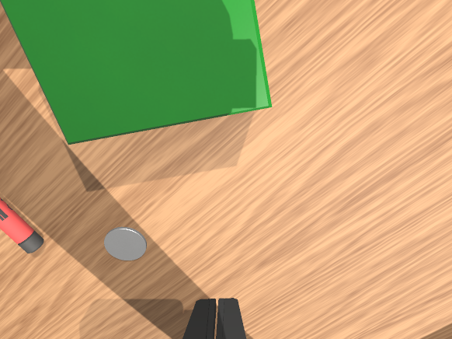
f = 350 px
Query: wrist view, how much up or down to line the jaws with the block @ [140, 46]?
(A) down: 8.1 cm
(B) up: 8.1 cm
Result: B
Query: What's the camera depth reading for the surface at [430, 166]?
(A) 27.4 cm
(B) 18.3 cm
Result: B
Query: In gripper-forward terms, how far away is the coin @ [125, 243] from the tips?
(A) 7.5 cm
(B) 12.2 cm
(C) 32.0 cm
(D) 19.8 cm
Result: A
